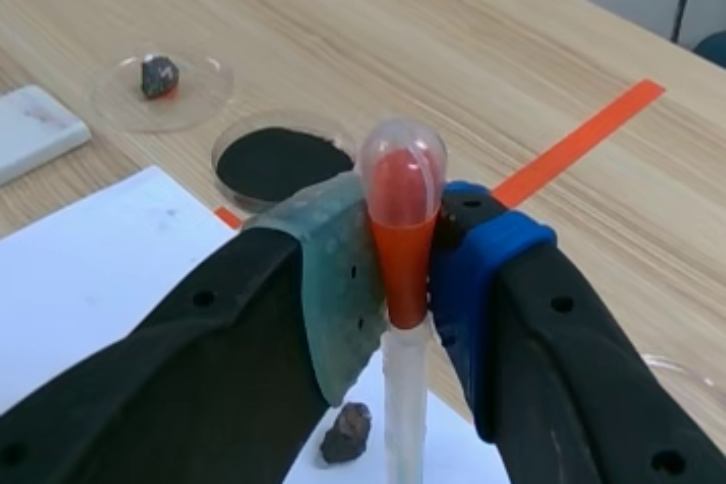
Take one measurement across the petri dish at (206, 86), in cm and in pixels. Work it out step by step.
Actual size ≈ 9.3 cm
Edge pixels: (92, 89), (232, 89)
Size in the image = 232 - 92 = 140 px
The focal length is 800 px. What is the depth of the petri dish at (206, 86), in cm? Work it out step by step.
Distance from the camera = focal length × actual size / size in the image = 800 × 9.3 / 140 = 53.1 cm
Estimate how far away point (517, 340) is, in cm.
8.7
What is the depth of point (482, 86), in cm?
59.1
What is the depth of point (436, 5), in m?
0.665
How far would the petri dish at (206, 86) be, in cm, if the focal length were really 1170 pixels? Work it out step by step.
Distance from the camera = focal length × actual size / size in the image = 1170 × 9.3 / 140 = 77.7 cm
